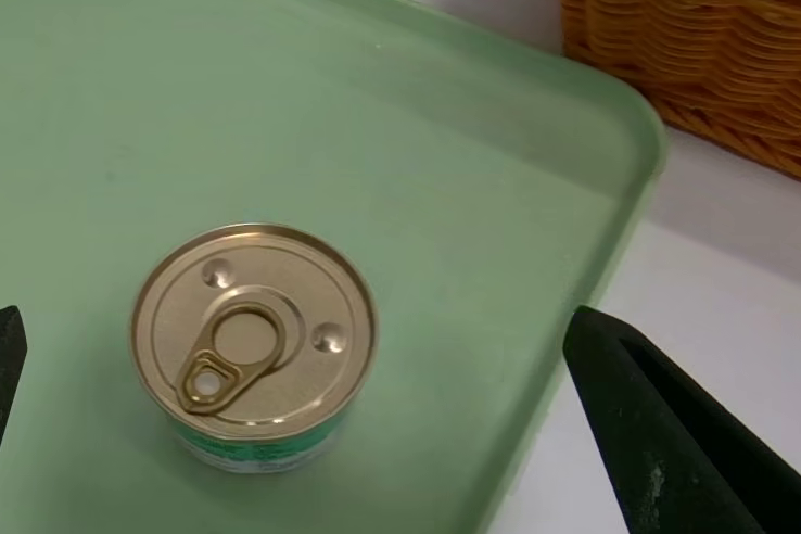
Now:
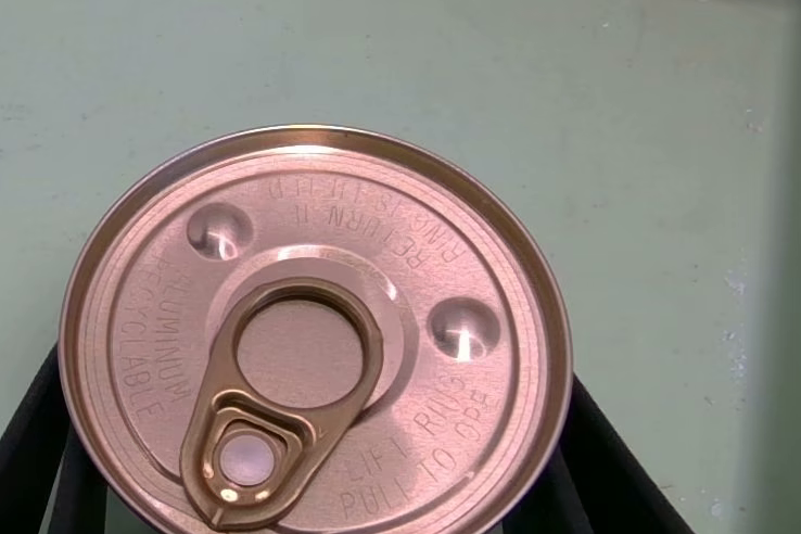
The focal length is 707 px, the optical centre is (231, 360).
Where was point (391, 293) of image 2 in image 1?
[297, 315]
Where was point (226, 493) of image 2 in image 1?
[194, 397]
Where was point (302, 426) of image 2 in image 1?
[236, 371]
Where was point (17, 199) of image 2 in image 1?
[114, 221]
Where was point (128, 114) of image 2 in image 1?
[191, 180]
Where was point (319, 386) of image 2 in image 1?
[250, 355]
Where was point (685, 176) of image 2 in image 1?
[512, 287]
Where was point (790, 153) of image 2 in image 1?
[577, 285]
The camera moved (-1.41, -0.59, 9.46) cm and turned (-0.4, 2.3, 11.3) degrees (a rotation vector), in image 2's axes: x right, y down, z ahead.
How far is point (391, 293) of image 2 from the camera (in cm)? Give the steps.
In image 1: (297, 315)
Lens distortion: small
Corrected for the turn = (297, 315) rotated by (0.4, -2.3, -11.3) degrees = (258, 301)
Parallax in x = 258 - 391 = -133 px
Pixels from centre = 258 - 231 = 27 px
Depth = (focal length · move right - pixels from centre · move ahead) / parallax = (707 · (-1.41) - 27 · 9.46) / (-133) = (-996.87 - 255.42) / (-133) = -1252.29 / (-133) = 9.4 cm
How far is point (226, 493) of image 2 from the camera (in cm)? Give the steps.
In image 1: (194, 397)
Lens distortion: small
Corrected for the turn = (194, 397) rotated by (0.4, -2.3, -11.3) degrees = (173, 402)
Parallax in y = 402 - 493 = -91 px
Pixels from centre = 402 - 360 = 42 px
Depth = (focal length · move down - pixels from centre · move ahead) / parallax = (707 · (-0.59) - 42 · 9.46) / (-91) = (-417.13 - 397.32) / (-91) = -814.45 / (-91) = 9.0 cm
